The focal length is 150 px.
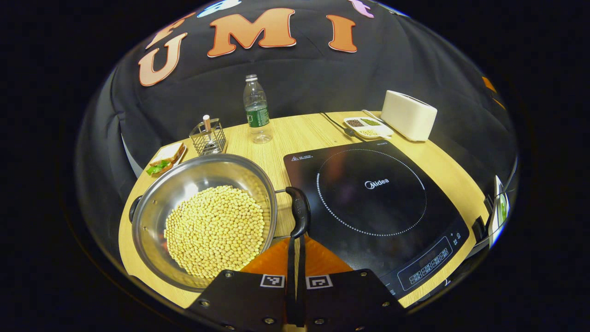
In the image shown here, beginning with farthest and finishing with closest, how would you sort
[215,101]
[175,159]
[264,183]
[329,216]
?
[215,101], [175,159], [264,183], [329,216]

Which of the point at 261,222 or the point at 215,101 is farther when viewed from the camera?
the point at 215,101

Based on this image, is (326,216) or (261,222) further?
(261,222)

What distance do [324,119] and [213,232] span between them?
0.549 meters

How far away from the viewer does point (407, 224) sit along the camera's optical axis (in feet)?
0.494

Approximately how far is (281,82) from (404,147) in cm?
54.3

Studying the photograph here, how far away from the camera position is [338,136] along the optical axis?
0.432 m

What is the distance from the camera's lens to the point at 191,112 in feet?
1.723

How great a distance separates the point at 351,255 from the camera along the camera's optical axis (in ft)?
0.445

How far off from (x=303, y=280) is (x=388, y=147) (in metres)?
0.336

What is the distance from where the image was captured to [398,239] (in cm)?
13.8

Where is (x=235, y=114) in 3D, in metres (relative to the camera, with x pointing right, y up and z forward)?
(-0.273, 0.284, 0.595)

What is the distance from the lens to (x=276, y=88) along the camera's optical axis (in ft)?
1.766

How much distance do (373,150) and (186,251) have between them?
423 mm

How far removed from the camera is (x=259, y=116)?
0.367 m

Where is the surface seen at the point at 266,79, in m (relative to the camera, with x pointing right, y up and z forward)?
(-0.116, 0.421, 0.494)

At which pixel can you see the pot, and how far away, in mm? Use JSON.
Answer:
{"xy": [203, 216], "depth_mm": 219}

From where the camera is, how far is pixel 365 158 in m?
0.262

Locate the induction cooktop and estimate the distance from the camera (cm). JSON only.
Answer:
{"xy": [374, 203], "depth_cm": 18.7}
